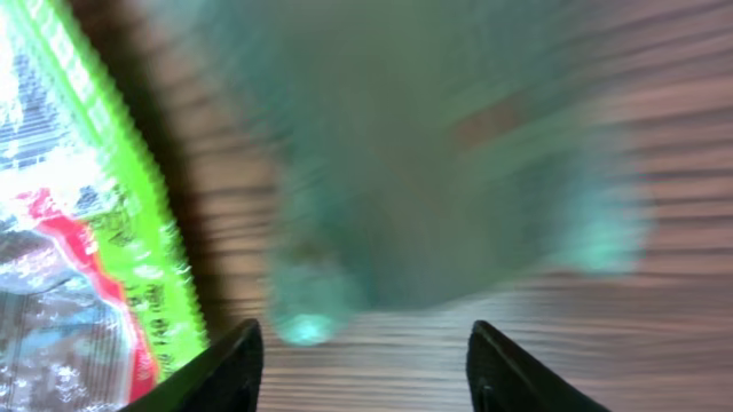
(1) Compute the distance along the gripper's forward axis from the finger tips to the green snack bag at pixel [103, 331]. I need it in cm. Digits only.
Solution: 2.6
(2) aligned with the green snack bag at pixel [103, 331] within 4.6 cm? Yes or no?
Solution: No.
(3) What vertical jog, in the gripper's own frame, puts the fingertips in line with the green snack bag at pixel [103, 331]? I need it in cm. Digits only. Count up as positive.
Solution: -2.3
